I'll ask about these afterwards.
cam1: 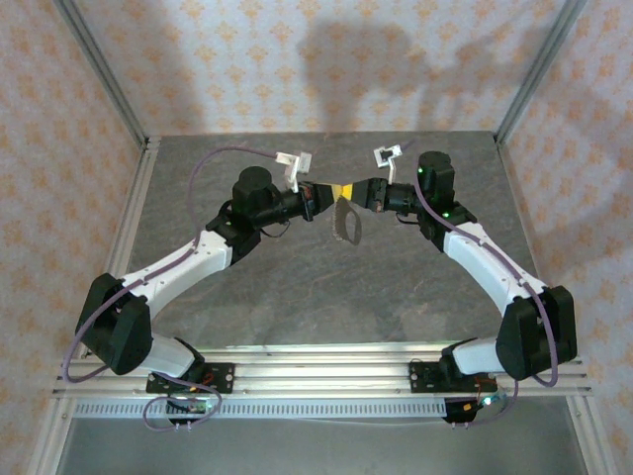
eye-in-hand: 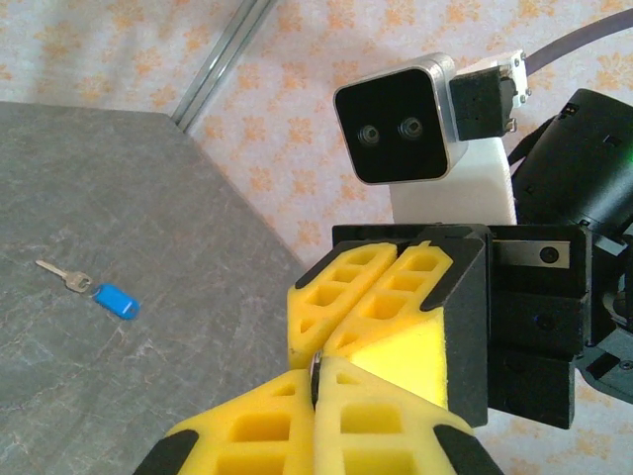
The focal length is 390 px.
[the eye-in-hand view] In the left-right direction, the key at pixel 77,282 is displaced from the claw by 24.4 cm left.
